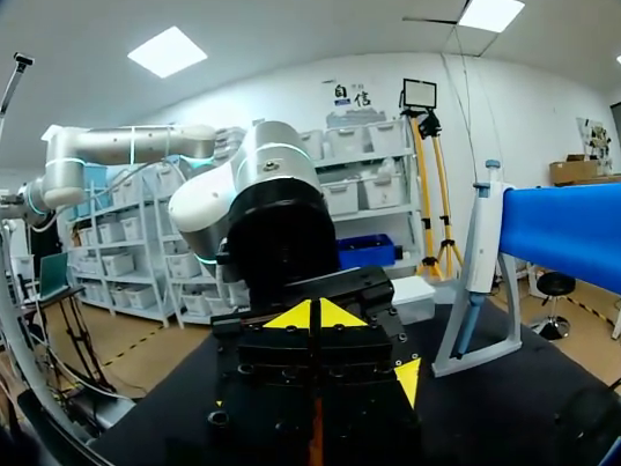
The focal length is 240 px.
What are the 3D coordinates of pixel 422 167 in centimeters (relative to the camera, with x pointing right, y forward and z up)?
(78.4, 153.6, 45.2)

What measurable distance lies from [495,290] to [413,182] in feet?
4.559

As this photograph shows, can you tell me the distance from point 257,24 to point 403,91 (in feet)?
4.451

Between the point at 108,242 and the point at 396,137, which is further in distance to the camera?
the point at 108,242

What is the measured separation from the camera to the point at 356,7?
1325mm

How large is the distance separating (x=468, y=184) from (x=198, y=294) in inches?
116.89

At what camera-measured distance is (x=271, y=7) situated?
1.270 m

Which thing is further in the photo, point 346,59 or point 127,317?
point 127,317

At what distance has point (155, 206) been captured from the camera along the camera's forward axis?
2.028m

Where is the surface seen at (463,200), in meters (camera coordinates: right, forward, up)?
(1.545, 2.112, 0.305)

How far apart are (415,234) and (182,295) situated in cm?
235.3

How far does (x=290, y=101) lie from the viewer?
2.260 meters

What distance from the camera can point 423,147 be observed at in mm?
2082

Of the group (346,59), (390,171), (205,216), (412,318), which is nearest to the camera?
(205,216)

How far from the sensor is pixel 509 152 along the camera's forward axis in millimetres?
1958

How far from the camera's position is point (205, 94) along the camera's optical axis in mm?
2395

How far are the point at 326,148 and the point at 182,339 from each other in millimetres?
2146

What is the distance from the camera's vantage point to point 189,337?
196.0 centimetres

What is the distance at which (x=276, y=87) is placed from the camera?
7.430ft

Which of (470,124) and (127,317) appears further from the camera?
(127,317)

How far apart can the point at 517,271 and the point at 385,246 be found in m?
1.820

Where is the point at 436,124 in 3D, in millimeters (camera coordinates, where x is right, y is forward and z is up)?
(985, 1586, 836)

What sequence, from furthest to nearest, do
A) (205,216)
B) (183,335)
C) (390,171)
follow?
(183,335) → (390,171) → (205,216)
